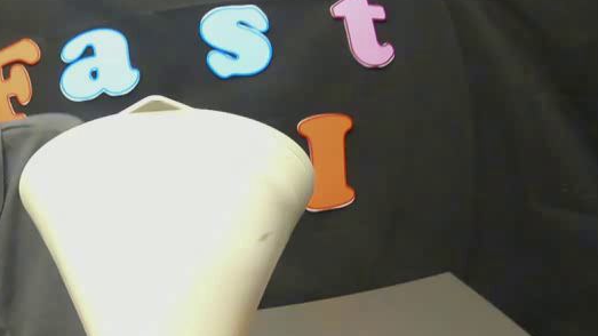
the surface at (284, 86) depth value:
43.4 inches
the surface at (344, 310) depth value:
28.3 inches
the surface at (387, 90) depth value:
46.7 inches
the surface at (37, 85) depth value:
35.3 inches
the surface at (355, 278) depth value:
50.2 inches
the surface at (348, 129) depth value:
46.3 inches
